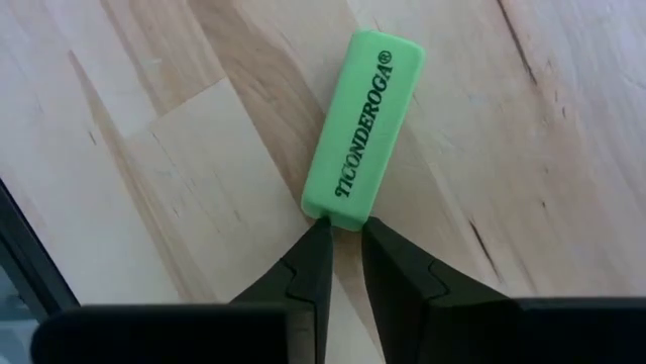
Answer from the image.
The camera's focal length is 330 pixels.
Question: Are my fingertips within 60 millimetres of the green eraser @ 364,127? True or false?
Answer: True

